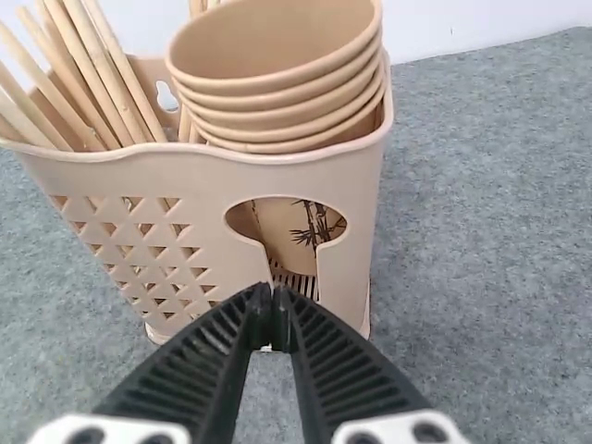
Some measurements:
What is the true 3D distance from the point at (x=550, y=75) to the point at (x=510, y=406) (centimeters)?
29.7
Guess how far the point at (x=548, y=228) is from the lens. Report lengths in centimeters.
27.2
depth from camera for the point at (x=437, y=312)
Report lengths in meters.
0.247
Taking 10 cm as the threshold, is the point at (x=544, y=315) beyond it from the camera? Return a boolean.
True
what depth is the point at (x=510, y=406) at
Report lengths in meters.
0.210
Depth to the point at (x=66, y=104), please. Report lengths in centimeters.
16.7
